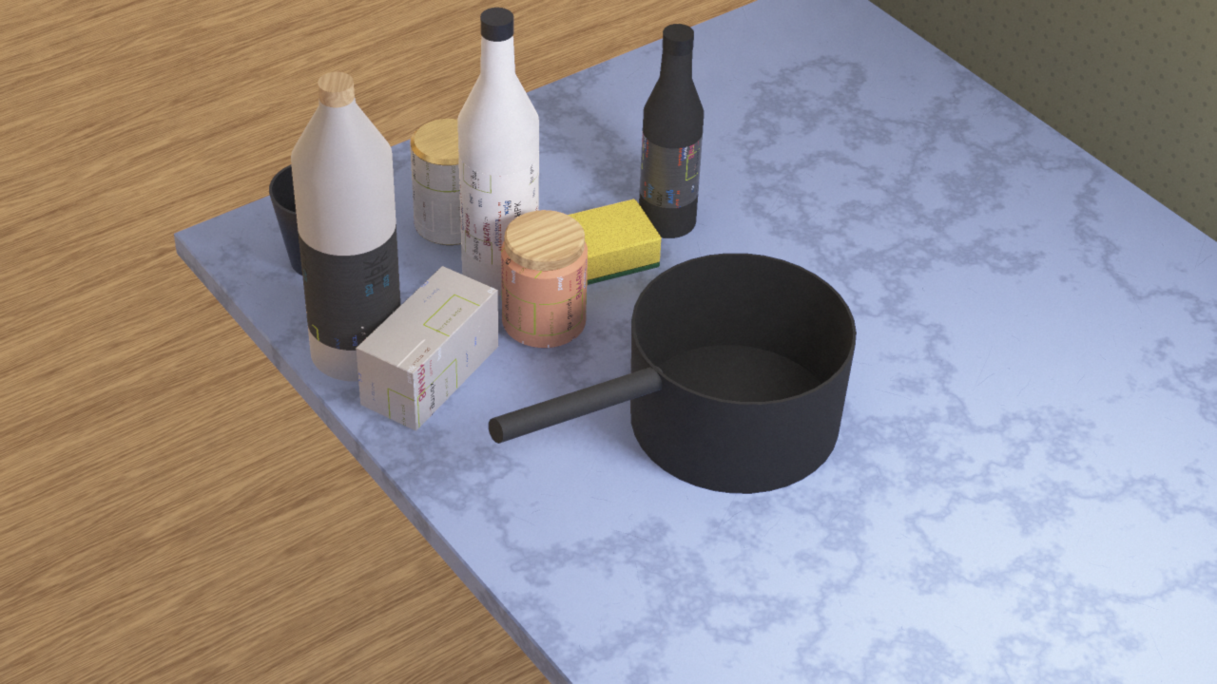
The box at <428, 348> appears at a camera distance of 1.81 m.
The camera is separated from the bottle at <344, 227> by 1.76 m.
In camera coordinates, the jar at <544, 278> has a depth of 1.86 m.
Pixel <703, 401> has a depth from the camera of 1.72 m.
